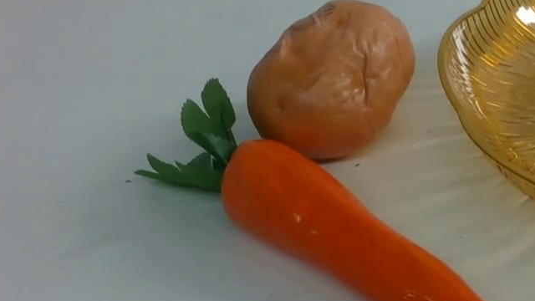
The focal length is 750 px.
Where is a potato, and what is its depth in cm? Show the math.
Pixel: (331, 76)
Edges: (280, 36), (386, 124)
Span in pixels = sqrt((386 - 280)^2 + (124 - 36)^2) = 138 px
Real span: about 6.1 cm
Distance from the camera = focal length * real span / span in pixels = 750 * 6.1 / 138 = 33.2 cm
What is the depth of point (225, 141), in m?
0.332
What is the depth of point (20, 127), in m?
0.408
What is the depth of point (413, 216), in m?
0.323
